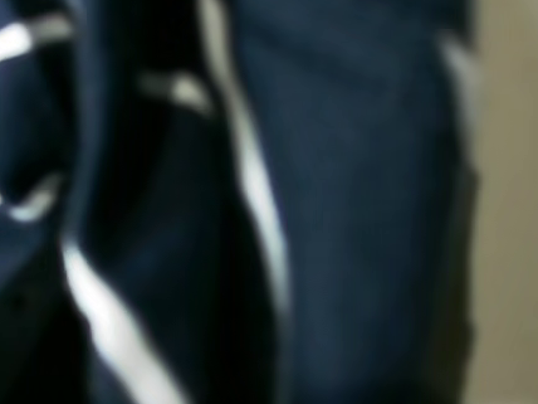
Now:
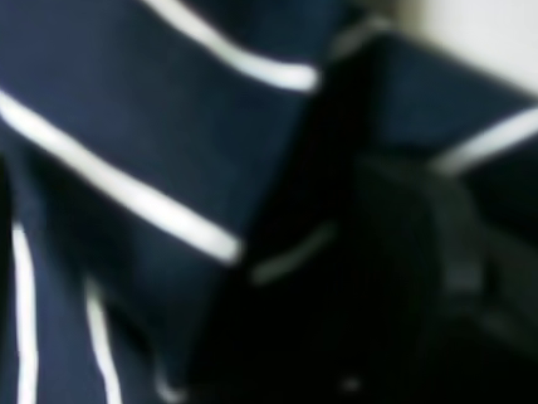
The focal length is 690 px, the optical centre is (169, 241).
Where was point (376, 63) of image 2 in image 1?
moved
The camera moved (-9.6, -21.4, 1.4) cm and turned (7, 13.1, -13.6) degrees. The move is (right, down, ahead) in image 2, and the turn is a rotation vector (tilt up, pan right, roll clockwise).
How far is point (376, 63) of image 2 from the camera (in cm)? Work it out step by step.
Same point in image 1: it moved, so can't triangulate
Depth by eye ≈ 9.7 cm
